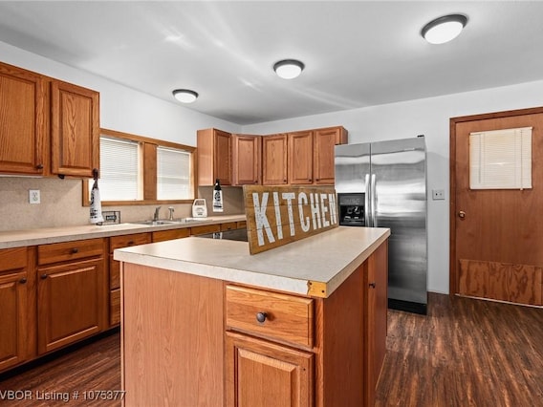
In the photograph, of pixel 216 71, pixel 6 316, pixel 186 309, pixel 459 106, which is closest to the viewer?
pixel 186 309

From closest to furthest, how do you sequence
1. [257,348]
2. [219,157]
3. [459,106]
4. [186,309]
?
[257,348]
[186,309]
[459,106]
[219,157]

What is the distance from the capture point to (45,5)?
193cm

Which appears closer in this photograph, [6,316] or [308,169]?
[6,316]

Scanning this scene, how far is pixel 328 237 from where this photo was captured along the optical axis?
63.8 inches

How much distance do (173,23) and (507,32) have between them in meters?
2.44

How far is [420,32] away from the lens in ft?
7.01

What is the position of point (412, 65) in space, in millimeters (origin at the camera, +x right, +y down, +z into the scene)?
(1307, -1276, 2682)

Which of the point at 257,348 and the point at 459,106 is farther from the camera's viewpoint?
the point at 459,106

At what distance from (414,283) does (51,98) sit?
362cm

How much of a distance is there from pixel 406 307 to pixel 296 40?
2751 mm

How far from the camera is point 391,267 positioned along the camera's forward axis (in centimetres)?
314

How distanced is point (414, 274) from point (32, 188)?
11.8 ft

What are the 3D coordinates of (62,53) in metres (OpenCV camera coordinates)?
(-1.74, -1.25, 2.54)

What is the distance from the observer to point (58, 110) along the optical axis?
2.37 meters

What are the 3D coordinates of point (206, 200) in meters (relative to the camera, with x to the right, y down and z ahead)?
(-0.94, -0.05, 4.33)

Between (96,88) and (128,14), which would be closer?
(128,14)

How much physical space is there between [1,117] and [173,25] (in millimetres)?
1320

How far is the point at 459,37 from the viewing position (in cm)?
221

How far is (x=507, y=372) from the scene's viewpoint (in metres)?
1.90

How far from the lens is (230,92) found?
11.3 ft

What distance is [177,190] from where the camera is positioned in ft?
13.0

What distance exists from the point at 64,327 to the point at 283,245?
1906mm
